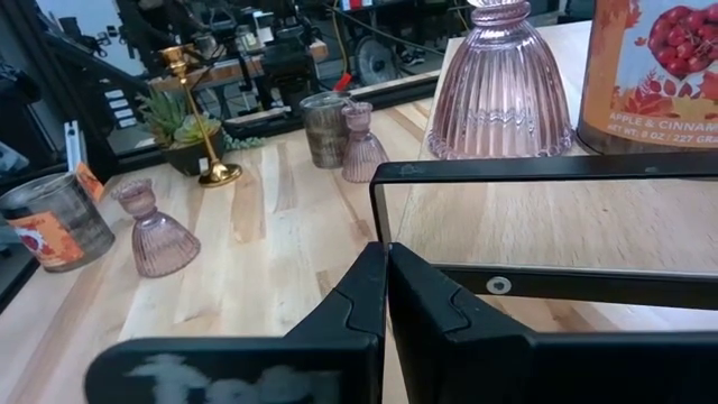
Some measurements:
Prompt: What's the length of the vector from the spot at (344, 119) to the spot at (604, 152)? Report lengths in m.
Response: The distance is about 0.38 metres.

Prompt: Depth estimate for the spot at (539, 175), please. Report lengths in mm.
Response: Roughly 91 millimetres from the viewpoint.

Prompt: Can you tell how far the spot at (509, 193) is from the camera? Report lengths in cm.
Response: 14 centimetres from the camera.

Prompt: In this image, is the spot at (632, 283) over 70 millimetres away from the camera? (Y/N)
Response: Y.

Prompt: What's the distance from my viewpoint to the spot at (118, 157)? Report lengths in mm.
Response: I'd estimate 670 millimetres.

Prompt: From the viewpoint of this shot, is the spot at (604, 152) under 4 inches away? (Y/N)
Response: N.

